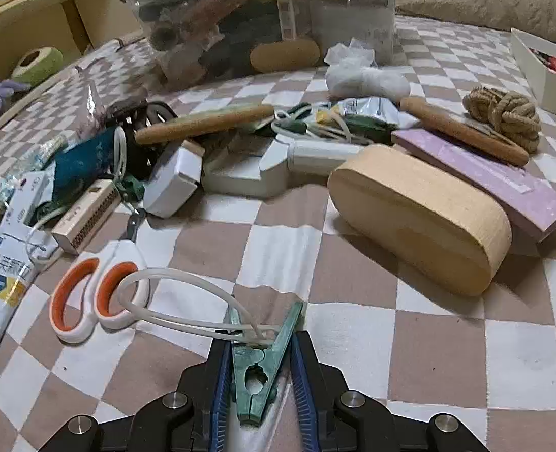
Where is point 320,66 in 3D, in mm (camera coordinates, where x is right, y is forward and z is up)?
(56, 365, 205)

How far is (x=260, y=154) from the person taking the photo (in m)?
0.193

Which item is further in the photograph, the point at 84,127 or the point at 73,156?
the point at 84,127

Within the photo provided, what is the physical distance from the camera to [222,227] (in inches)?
6.73

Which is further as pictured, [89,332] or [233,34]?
[233,34]

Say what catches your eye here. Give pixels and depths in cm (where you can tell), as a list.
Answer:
- green clothes peg (258,369): 10.4 cm
- purple box (487,181): 11.9 cm
- rope knot (502,115)
- tan oval box (421,216): 11.3 cm

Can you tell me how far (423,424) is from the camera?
6.6 centimetres

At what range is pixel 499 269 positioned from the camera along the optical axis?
0.121 m

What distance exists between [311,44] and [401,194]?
327mm

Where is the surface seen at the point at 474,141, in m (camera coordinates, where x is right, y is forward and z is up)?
(0.108, 0.145, 0.049)

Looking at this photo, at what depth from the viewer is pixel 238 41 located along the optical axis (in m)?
0.359

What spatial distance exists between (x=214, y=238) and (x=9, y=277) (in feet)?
0.486

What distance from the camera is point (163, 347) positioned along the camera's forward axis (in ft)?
0.395

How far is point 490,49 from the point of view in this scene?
1.304ft

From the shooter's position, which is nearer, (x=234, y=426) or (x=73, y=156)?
(x=234, y=426)

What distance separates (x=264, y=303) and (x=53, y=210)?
177 mm

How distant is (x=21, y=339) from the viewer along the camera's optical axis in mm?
129

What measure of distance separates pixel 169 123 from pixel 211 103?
0.164 meters
